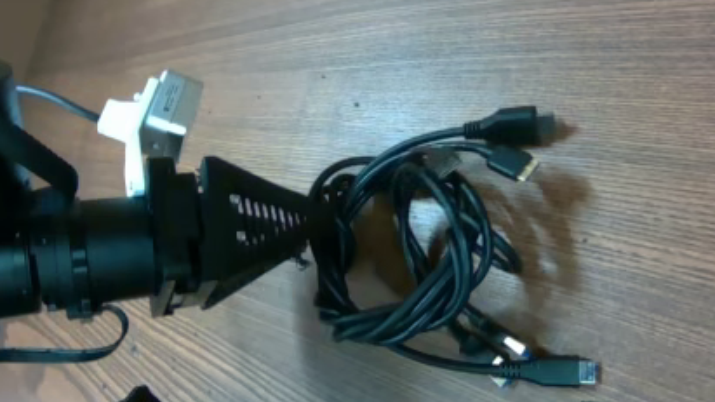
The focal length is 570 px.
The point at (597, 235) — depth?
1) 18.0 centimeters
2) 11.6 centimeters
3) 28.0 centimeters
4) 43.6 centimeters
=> 3)
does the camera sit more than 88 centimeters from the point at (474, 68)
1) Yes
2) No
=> 2)
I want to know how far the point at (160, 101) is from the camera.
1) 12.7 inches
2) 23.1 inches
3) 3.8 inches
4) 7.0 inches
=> 1)
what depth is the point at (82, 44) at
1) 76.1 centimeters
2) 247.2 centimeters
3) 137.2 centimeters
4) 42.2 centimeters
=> 1)
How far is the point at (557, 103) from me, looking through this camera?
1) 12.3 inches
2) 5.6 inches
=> 1)
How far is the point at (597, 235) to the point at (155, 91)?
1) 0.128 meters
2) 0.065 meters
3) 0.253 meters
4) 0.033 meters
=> 3)
